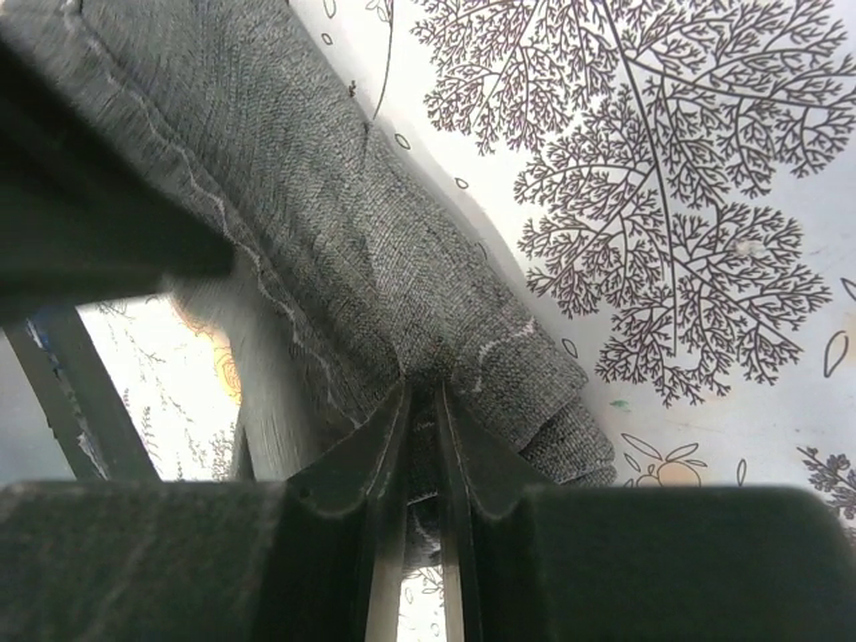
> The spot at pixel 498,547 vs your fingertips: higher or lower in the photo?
Lower.
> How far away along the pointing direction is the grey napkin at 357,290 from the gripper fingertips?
Approx. 2.5 cm.
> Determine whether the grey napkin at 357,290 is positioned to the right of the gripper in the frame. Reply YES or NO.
NO.
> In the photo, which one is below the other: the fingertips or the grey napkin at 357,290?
The fingertips.
